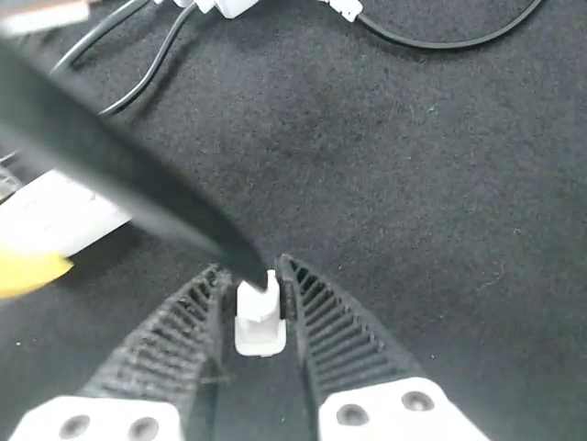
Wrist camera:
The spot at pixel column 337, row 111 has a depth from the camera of 185 millimetres.
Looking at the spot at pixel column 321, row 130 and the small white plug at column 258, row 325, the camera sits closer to the small white plug at column 258, row 325.
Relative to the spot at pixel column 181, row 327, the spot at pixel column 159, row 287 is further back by 79 millimetres.
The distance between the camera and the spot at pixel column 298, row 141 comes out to 184 millimetres.
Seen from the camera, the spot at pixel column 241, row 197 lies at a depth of 180 millimetres.
